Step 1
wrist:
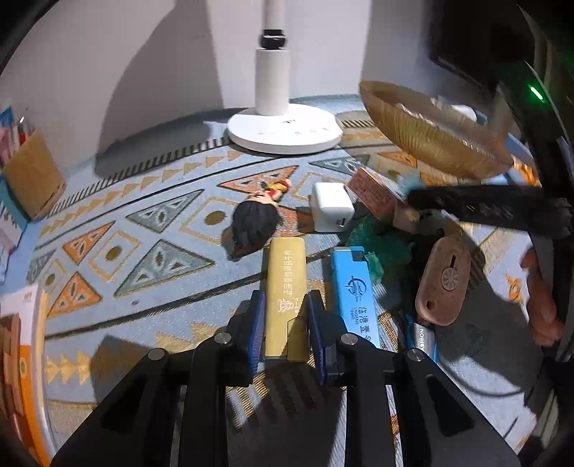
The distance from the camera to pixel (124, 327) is 11.2 centimetres.
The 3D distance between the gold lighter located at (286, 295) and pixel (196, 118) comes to 32.2 centimetres.
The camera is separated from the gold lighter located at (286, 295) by 11.9 centimetres.
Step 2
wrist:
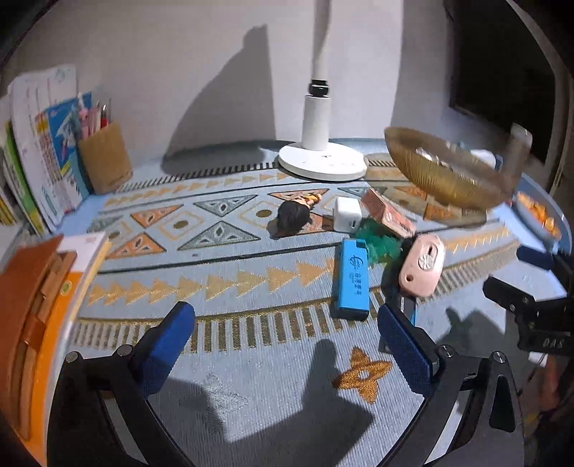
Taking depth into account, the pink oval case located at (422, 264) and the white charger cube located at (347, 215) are 8.9 centimetres apart.
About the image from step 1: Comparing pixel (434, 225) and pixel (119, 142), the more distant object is pixel (119, 142).
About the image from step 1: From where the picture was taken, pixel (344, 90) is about 35.0 centimetres away.
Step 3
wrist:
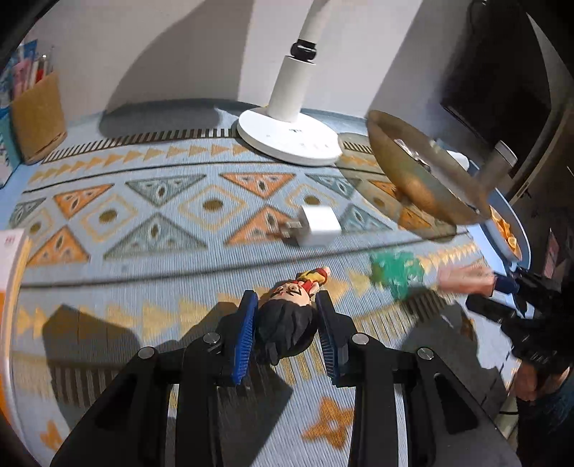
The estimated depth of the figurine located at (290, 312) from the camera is 10.1 centimetres.
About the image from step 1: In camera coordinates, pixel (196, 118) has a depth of 29.7 centimetres.
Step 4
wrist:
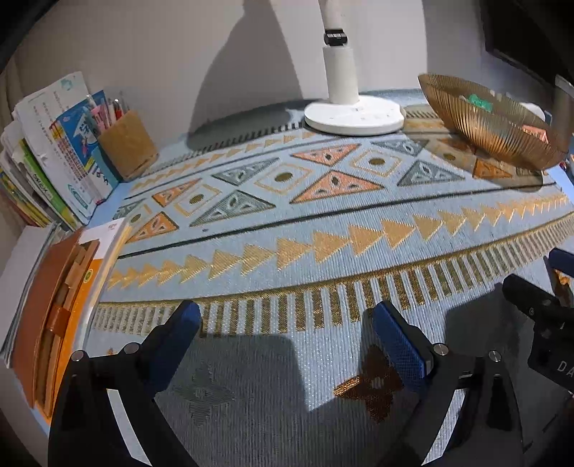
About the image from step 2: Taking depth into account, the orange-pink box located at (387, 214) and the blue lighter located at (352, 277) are 7.0 centimetres apart.
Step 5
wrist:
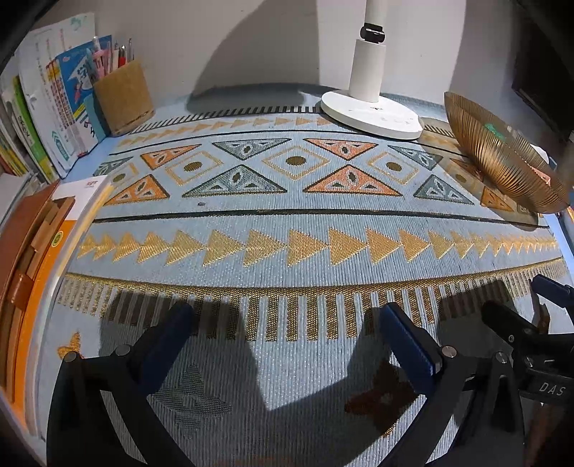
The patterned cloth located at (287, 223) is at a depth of 14.9 centimetres.
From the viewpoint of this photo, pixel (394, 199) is 16.4 centimetres away.
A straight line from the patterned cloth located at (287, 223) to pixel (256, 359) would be 8.8 centimetres long.
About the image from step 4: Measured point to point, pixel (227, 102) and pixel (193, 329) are 40.0 centimetres apart.
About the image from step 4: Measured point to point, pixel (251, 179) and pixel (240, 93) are 23.8 centimetres apart.
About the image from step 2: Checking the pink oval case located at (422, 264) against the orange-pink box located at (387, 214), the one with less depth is the pink oval case.
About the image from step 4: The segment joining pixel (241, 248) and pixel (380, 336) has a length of 11.6 centimetres.
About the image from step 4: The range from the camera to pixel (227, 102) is 34.9 centimetres.
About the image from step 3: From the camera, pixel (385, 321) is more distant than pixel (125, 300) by 4.5 centimetres.
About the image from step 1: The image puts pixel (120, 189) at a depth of 20.4 centimetres.
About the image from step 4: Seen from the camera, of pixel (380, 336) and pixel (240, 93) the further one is pixel (240, 93).
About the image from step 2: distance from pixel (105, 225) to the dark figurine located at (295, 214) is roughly 26.5 centimetres
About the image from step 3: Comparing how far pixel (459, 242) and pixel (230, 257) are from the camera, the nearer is pixel (230, 257).
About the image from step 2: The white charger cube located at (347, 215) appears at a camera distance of 21.4 centimetres.
